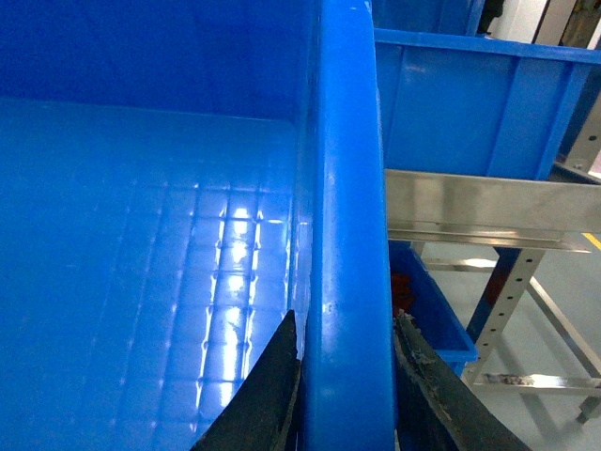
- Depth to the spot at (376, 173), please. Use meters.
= 0.090
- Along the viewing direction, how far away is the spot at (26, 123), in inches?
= 11.2
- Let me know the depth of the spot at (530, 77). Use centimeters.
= 43.3
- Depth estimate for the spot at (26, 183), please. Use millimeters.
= 261
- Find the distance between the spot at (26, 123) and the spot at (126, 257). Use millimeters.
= 148
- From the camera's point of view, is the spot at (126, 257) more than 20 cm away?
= yes
